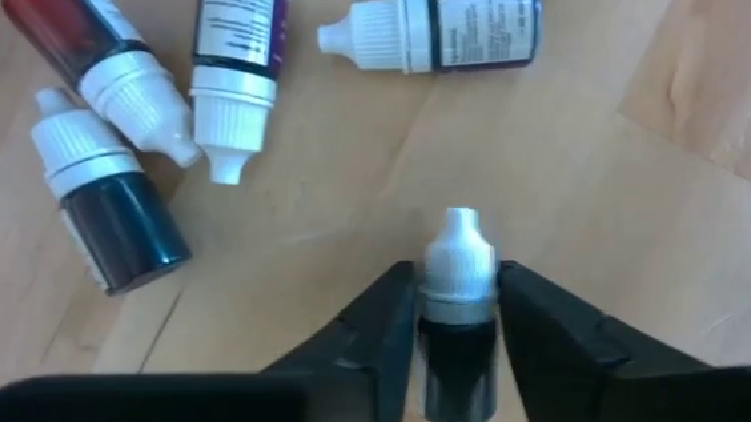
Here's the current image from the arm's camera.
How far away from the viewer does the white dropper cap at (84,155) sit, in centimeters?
It's about 9.3cm away.
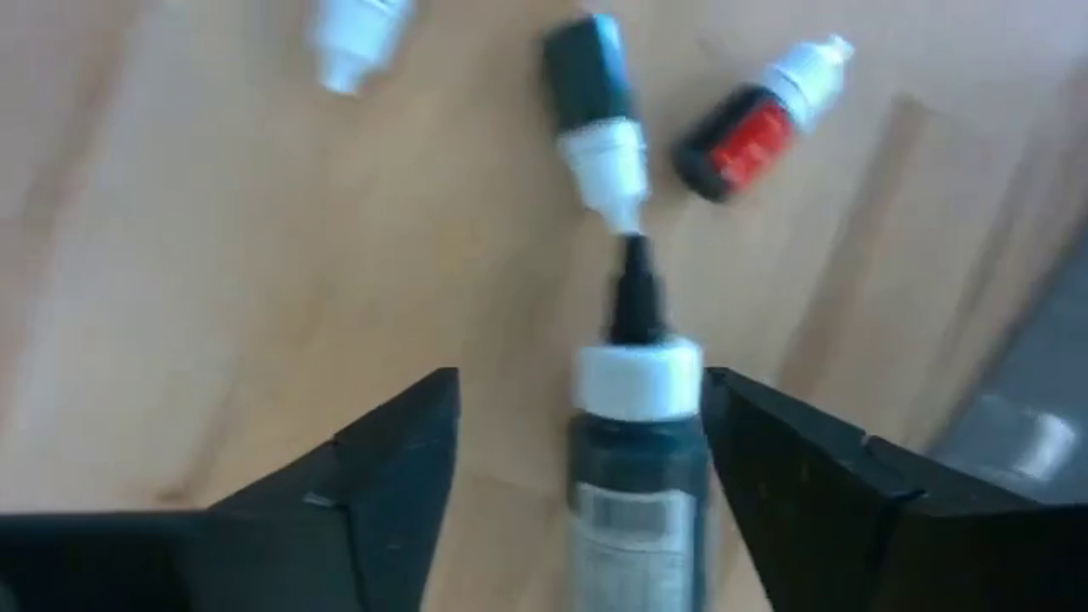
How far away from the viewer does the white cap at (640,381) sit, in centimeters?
It's about 11.6cm away.
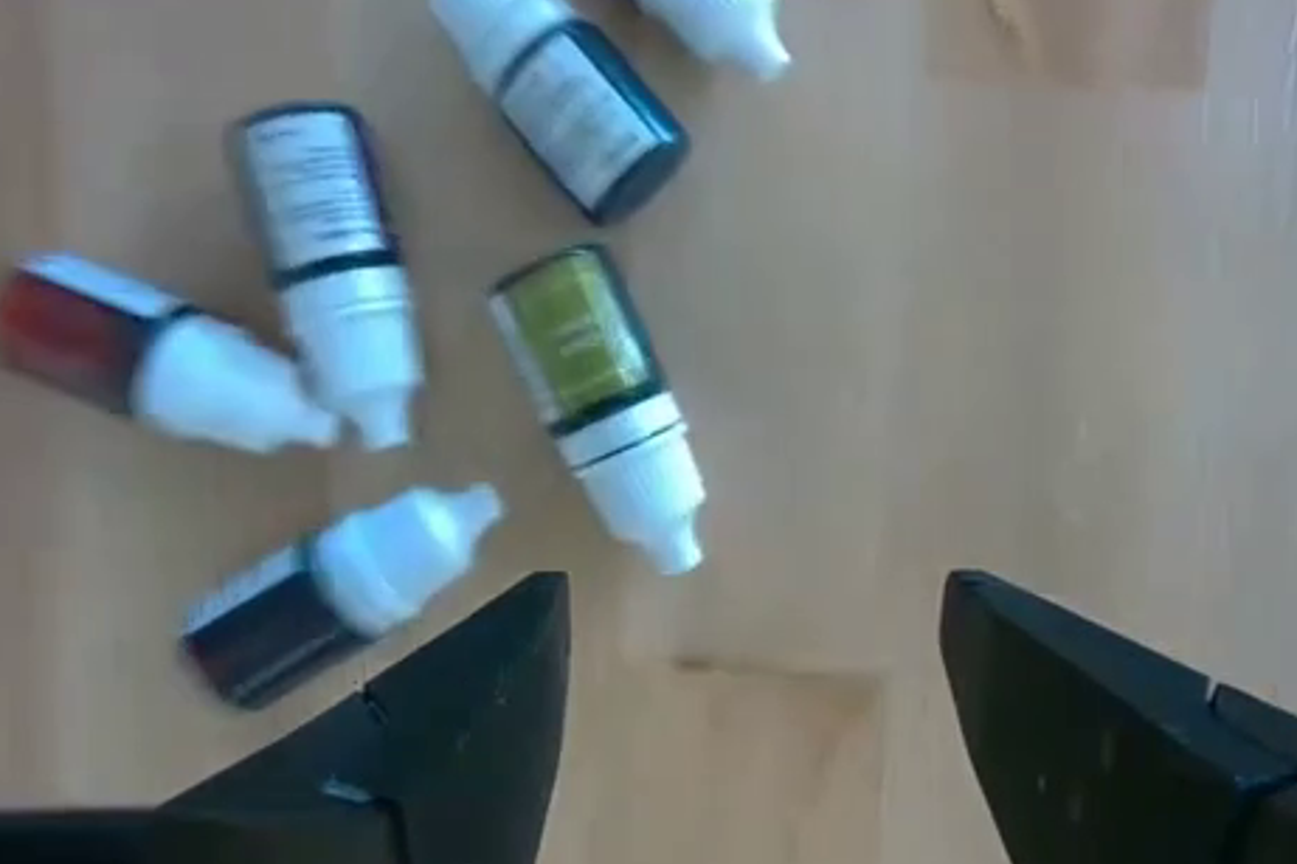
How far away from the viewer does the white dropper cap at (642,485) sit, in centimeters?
It's about 13.0cm away.
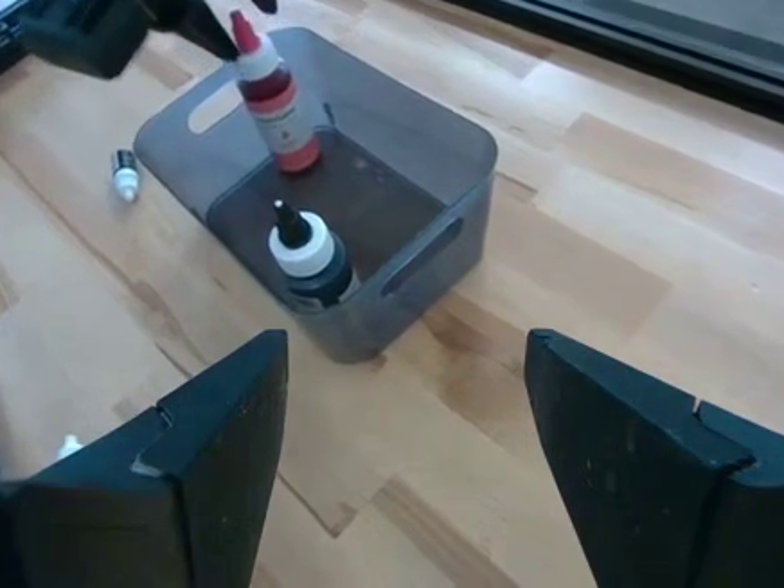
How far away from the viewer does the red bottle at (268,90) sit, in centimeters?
It's about 36.3cm away.
